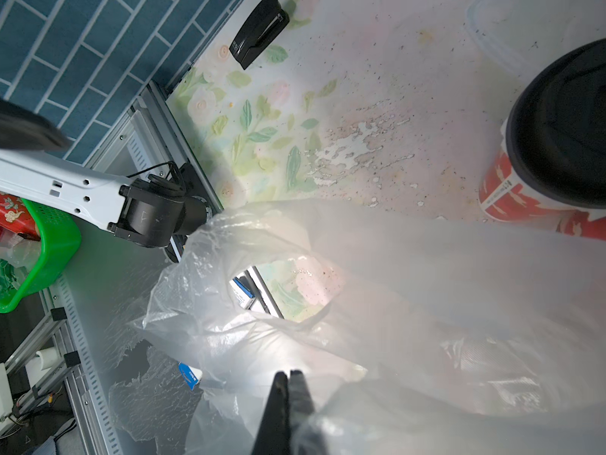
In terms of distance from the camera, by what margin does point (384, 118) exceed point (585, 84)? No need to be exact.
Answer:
22 cm
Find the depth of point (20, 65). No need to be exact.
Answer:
38 cm
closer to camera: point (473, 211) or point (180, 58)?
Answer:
Point (473, 211)
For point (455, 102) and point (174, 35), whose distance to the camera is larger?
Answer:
Point (174, 35)
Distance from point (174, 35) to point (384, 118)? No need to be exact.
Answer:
43 cm
